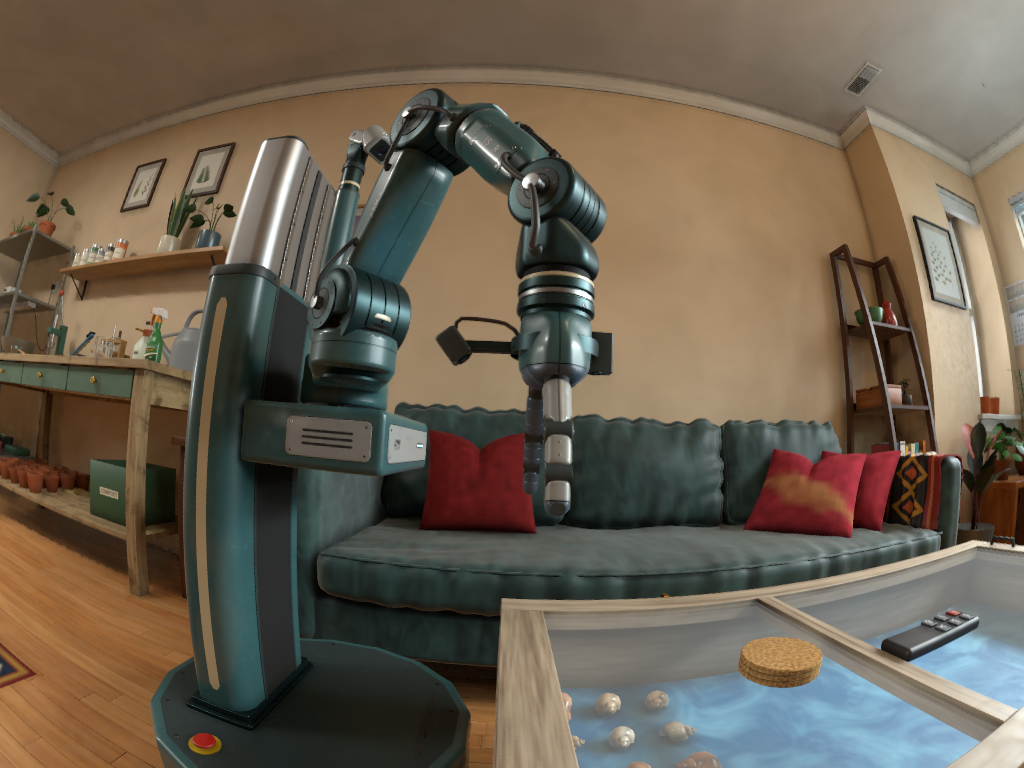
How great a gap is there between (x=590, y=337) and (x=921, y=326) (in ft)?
8.034

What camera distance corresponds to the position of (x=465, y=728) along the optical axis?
21.01 inches

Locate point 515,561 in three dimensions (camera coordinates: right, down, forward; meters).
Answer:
(0.008, 0.413, 0.983)

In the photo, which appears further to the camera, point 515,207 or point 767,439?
point 767,439

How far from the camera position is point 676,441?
5.073ft

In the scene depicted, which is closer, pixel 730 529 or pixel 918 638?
pixel 918 638

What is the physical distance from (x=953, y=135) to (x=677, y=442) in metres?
2.993

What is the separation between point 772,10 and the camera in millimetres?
1335

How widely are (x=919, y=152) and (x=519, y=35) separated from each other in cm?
263.6

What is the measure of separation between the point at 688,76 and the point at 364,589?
2.737 metres

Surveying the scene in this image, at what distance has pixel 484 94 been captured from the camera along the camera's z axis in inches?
81.15

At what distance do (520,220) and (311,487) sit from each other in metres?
0.863

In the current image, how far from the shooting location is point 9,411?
1.760m

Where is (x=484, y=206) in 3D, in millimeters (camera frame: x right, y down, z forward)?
(-127, -819, 1950)

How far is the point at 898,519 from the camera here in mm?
1153

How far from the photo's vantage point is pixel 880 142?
174.5cm

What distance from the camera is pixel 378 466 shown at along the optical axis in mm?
498

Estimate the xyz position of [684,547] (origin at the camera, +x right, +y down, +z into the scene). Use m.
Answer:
(0.473, 0.449, 1.108)

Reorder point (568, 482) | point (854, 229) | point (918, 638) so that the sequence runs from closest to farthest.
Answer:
point (568, 482), point (918, 638), point (854, 229)

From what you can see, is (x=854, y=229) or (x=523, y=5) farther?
(x=854, y=229)

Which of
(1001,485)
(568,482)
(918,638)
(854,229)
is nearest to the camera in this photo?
(568,482)

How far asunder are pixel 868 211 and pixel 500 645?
295.9 cm

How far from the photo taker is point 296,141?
0.575 meters
